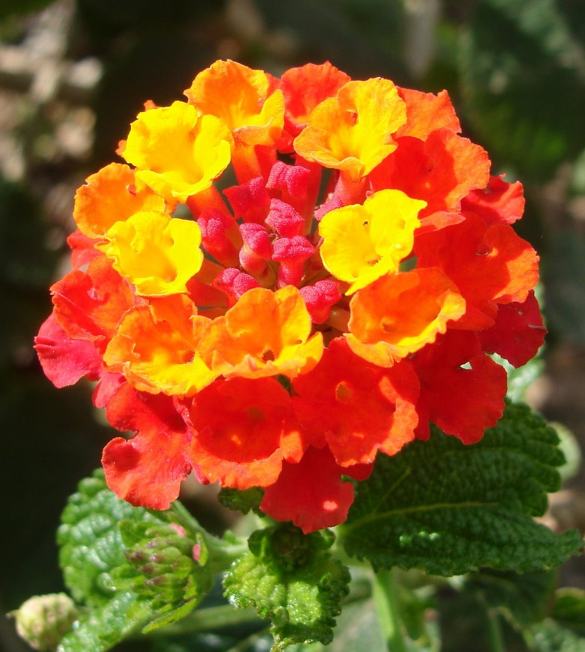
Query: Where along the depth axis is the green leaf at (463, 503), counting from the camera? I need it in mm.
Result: 99 millimetres.
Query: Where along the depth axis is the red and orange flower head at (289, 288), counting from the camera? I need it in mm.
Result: 85 millimetres.
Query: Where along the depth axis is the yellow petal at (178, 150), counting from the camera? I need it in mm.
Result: 93 millimetres.
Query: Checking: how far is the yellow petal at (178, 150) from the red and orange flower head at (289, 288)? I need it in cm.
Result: Best guess: 1.6 centimetres.
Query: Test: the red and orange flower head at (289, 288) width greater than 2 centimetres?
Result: Yes
